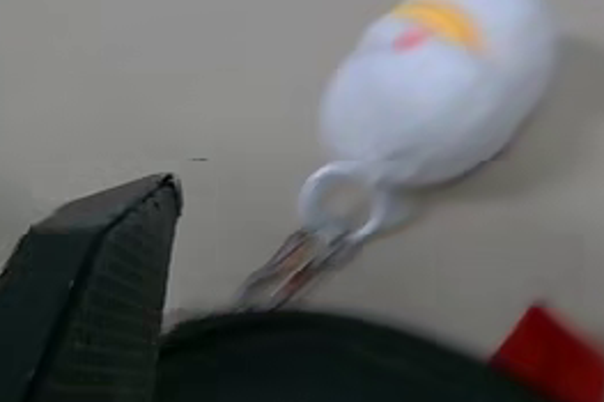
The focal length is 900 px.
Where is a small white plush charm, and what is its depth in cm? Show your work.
Location: (446, 76)
Edge pixels: (304, 194), (543, 0)
Apparent size = sqrt((543 - 304)^2 + (194 - 0)^2) = 308 px
Physical size: about 8.4 cm
Depth = focal length * physical size / apparent size = 900 * 8.4 / 308 = 24.5 cm
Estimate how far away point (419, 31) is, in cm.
23.5
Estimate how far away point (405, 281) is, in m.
0.216
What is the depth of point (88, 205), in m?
0.090
